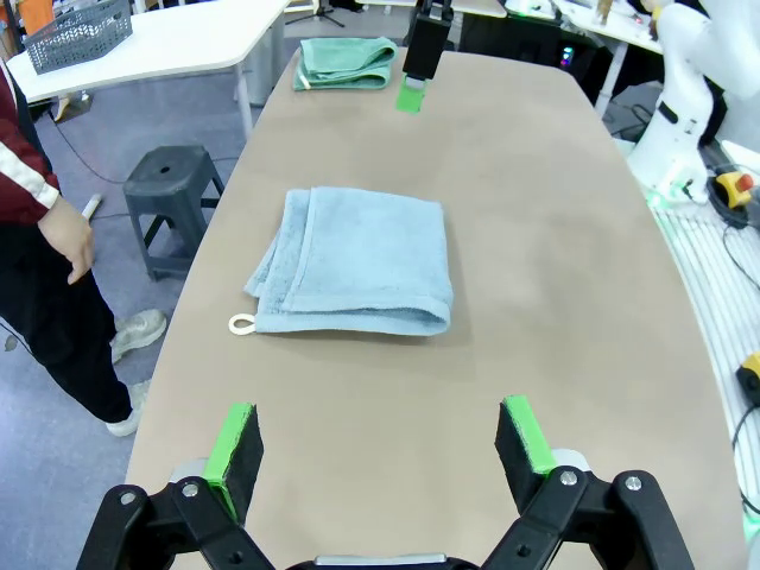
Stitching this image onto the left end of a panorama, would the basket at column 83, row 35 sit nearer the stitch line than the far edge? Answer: no
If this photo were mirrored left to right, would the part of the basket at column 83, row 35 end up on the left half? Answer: no
